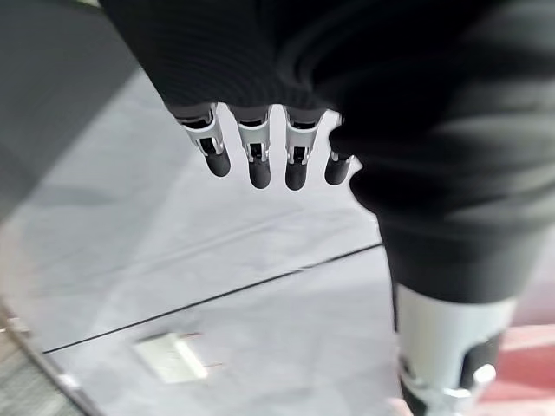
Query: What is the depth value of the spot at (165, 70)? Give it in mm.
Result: Roughly 76 mm.
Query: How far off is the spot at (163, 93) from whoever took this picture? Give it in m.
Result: Roughly 0.086 m.
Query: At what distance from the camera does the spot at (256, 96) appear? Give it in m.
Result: Roughly 0.079 m.
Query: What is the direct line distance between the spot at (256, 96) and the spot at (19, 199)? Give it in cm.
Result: Roughly 44.2 cm.
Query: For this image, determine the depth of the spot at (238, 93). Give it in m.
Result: Roughly 0.078 m.
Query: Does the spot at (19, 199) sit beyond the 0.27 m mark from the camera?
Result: Yes.
